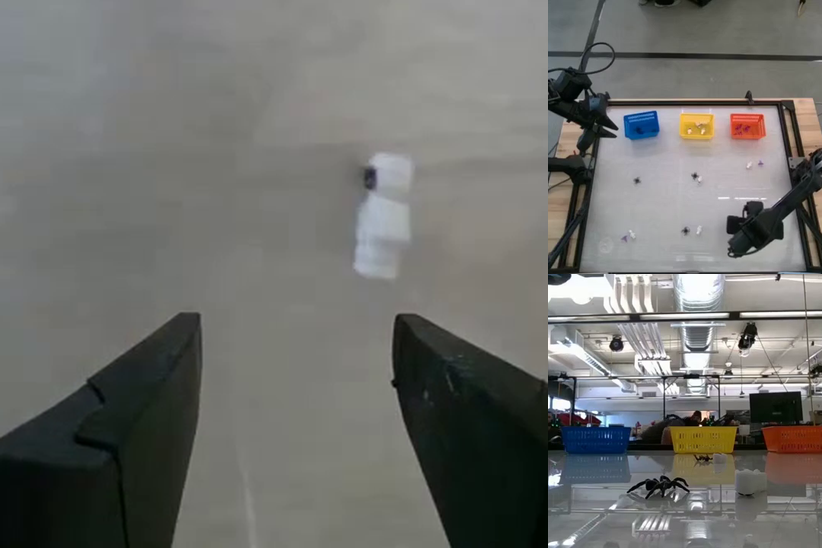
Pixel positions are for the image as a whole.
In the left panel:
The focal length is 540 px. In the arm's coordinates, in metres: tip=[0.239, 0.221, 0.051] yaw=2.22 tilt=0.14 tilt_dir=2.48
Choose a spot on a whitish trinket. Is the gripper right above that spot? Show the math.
Whitish trinket: at (384, 234)
Where the gripper would land: (270, 257)
Offset right in the picture ≈ 0.034 m
Offset up in the picture ≈ 0.005 m
Picture right, in the arm's axes = (cos(yaw), sin(yaw)) = (cos(2.22), sin(2.22)) = (-0.605, 0.797)
Picture up, in the arm's axes = (-sin(yaw), cos(yaw)) = (-0.797, -0.605)
Move = offset right × picture right + offset up × picture up = 0.034 × (-0.605, 0.797) + 0.005 × (-0.797, -0.605) = (-0.025, 0.024) m
Goal = tip + move = (0.239, 0.221) + (-0.025, 0.024) = (0.214, 0.245) m
Distance to move = √((-0.025)² + 0.024²) = 0.035 m
Lined up (within 0.02 m)? 0.035 ≥ 0.02, so no
